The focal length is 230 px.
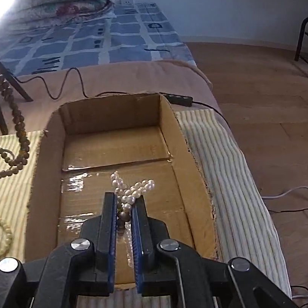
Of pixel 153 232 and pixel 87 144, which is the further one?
pixel 87 144

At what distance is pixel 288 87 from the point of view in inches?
45.81

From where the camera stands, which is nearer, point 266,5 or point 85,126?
point 85,126

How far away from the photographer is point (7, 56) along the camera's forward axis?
69.2 cm

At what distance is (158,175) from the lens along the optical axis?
1.032 ft

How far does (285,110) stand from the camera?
1.003 meters

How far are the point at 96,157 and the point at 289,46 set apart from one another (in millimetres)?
2047

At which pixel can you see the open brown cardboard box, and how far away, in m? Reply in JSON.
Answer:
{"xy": [193, 178], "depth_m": 0.256}

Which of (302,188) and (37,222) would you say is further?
(302,188)

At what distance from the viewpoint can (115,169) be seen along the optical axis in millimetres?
317

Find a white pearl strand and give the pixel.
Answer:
(133, 187)

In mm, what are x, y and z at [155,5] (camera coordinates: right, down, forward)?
(41, -926, 1248)

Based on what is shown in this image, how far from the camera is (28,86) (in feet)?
1.673

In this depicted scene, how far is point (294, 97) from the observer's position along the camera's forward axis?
1085 millimetres

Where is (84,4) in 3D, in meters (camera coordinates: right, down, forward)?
(-0.314, -0.727, 0.921)

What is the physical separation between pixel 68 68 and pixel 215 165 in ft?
1.613

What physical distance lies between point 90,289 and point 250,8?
1.916 metres

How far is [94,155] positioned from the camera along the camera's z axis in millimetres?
333

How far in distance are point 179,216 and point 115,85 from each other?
339 mm
